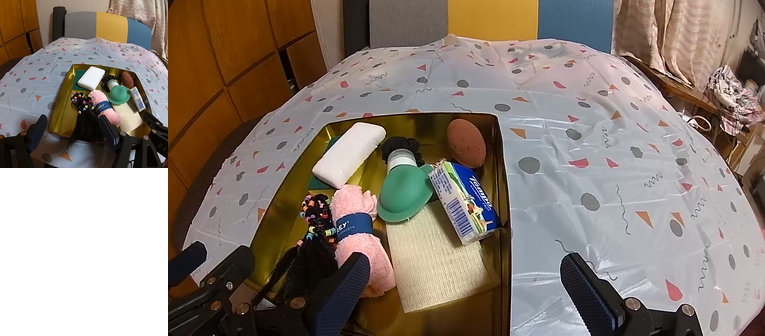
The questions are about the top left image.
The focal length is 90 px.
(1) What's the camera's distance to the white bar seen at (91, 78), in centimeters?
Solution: 27.9
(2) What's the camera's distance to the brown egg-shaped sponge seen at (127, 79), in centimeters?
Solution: 31.4
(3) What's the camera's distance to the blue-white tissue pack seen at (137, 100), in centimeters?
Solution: 22.1
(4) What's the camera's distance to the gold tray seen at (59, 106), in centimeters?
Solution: 22.8
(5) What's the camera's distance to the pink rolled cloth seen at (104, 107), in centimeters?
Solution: 21.9
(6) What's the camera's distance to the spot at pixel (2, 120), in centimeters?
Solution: 19.1
